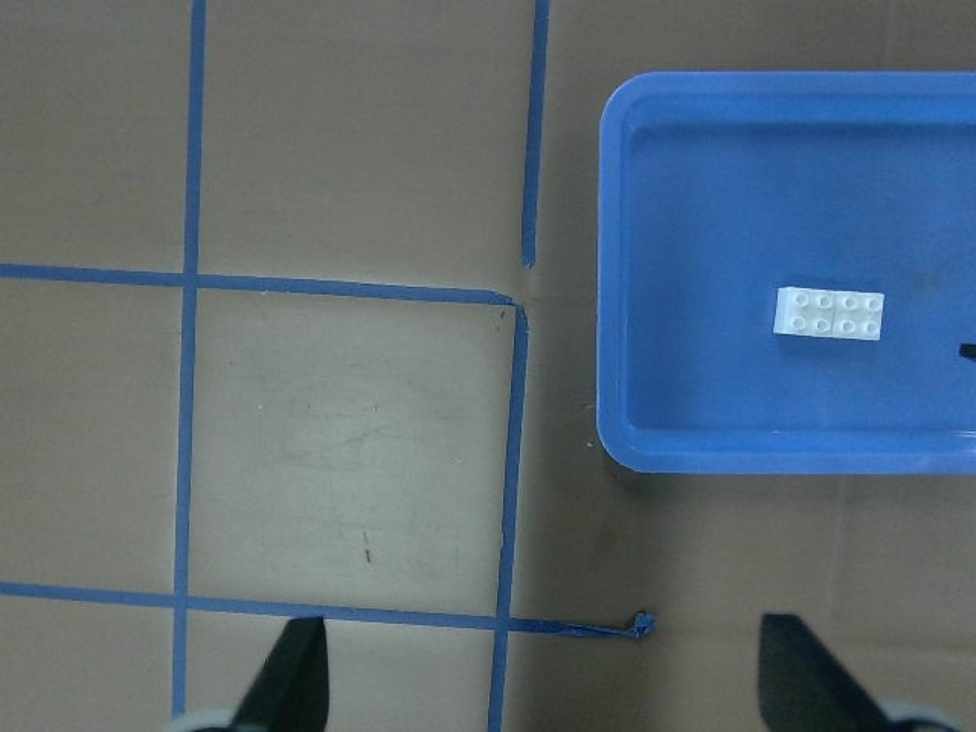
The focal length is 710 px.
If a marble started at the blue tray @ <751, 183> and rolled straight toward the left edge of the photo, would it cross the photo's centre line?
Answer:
Yes.
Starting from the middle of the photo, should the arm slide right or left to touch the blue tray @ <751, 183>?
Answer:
Right.
